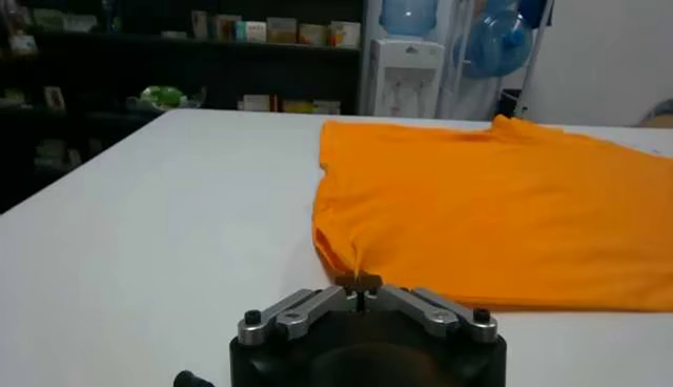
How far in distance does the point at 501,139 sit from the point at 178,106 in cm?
155.6

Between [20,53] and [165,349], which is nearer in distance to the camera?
[165,349]

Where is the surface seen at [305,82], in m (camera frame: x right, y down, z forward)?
(-0.188, -0.626, 1.897)

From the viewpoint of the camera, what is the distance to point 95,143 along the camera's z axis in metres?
1.938

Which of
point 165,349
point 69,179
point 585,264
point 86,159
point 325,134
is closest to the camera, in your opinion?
point 165,349

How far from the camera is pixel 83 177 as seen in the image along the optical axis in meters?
0.390

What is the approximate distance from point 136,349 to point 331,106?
176.5cm

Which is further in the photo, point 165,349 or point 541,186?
point 541,186

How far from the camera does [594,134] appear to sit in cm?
65.8

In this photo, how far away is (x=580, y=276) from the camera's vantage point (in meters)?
0.274

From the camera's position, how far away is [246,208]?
34.7 cm

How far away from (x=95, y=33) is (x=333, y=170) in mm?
1783

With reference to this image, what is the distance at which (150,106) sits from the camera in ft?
5.495

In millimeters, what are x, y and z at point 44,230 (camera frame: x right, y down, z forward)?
(-254, 29, 295)

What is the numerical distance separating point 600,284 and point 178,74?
6.752 feet

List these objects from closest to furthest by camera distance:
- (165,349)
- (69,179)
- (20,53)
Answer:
(165,349) → (69,179) → (20,53)

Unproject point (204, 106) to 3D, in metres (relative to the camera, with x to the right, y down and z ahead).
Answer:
(-0.758, -0.504, 1.930)

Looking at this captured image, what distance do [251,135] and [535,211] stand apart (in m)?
0.411

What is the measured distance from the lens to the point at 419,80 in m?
1.583

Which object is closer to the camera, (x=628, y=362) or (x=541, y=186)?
(x=628, y=362)

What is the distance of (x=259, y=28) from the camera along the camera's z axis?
5.566 feet

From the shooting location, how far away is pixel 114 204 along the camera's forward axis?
0.340 metres

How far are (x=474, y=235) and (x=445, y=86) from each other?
1.814 metres
